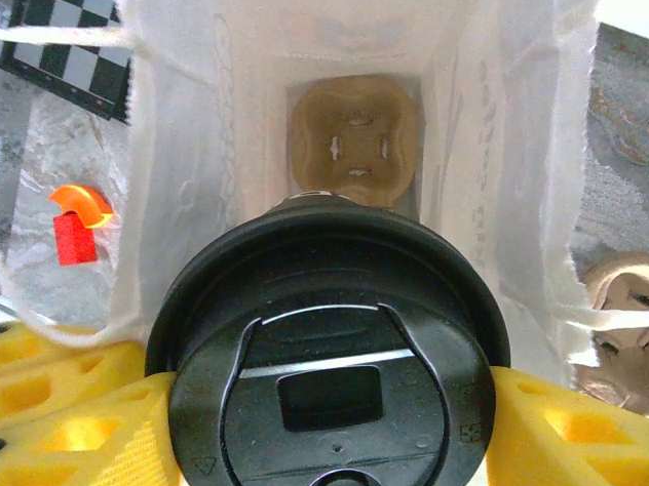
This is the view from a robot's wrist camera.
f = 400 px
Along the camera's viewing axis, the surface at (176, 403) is 3 in out.
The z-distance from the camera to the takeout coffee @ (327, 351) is 3 in.
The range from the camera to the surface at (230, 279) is 3 in.
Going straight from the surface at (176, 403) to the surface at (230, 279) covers 1 in.
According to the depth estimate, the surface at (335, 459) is 3 in from the camera.
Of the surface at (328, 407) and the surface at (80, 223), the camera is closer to the surface at (328, 407).
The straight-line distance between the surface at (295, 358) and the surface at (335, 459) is 1 in.
